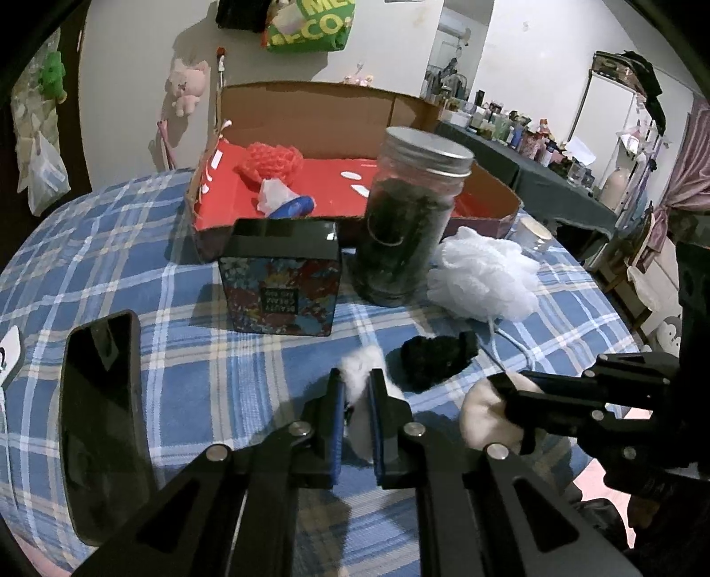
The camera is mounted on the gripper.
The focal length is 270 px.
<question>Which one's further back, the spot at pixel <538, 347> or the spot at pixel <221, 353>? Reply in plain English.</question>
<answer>The farther one is the spot at pixel <538, 347>.</answer>
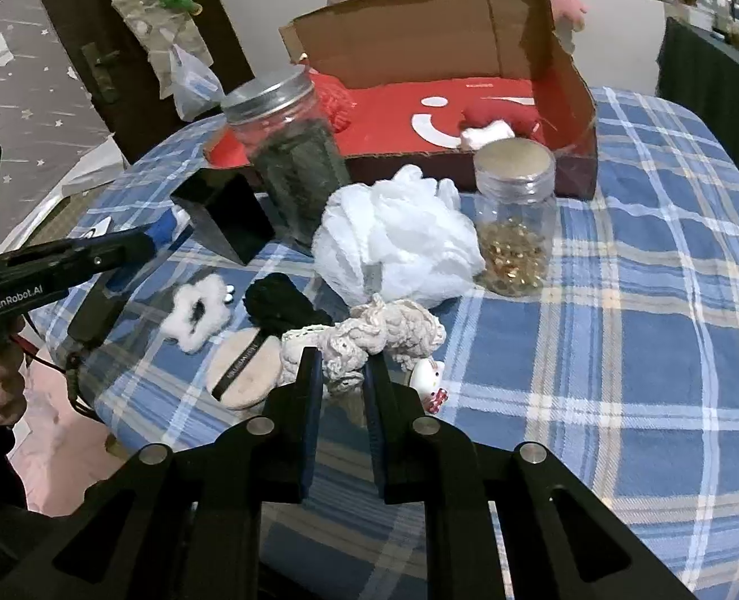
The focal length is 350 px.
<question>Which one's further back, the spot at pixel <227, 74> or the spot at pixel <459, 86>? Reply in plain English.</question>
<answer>The farther one is the spot at pixel <227, 74>.</answer>
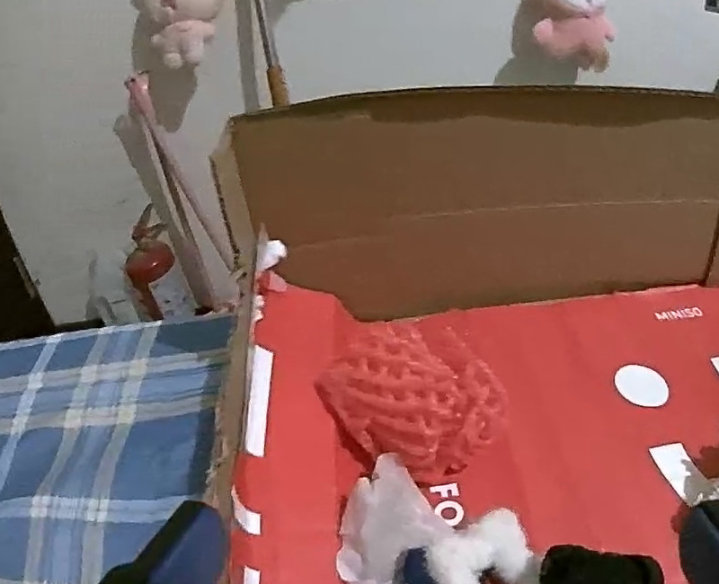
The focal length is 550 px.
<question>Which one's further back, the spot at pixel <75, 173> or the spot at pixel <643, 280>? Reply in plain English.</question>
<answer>The farther one is the spot at pixel <75, 173>.</answer>
